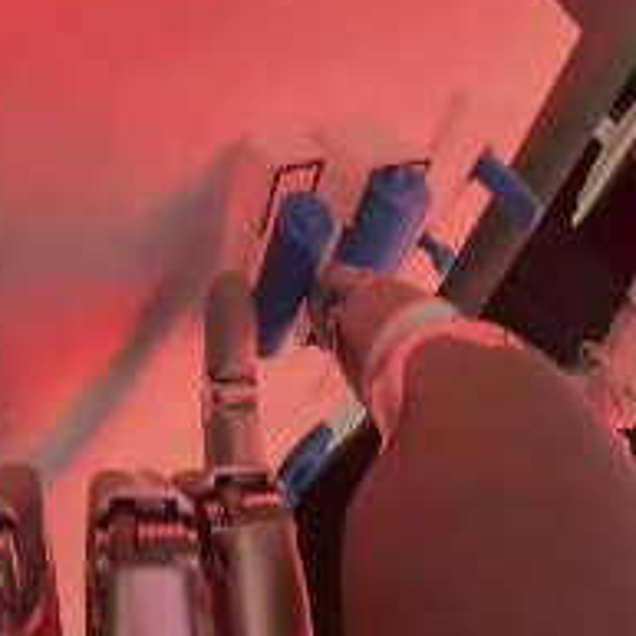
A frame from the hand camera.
[request] Need depth of the spot at pixel column 103, row 90 from the camera. Give it in centimeters. A rough figure will do.
[reply] 8
[request] Would you say the spot at pixel column 327, row 383 or the spot at pixel column 67, row 271 is farther from the camera?
[reply] spot at pixel column 327, row 383
[request] How far does the spot at pixel column 598, row 377 lie from the point of view of this shot in centimeters? A rough figure will do.
[reply] 35
[request] Which one is more in the foreground, the spot at pixel column 575, row 84 or the spot at pixel column 387, row 163?
[reply] spot at pixel column 387, row 163
[request] Estimate how far the spot at pixel column 327, row 383 lies from the spot at pixel column 67, row 271 in the physical scene. Give it in centimeters. A rough figure will do.
[reply] 22
[request] What is the distance between the camera and the spot at pixel column 344, row 133 in centimeters? A rough figure will do.
[reply] 15
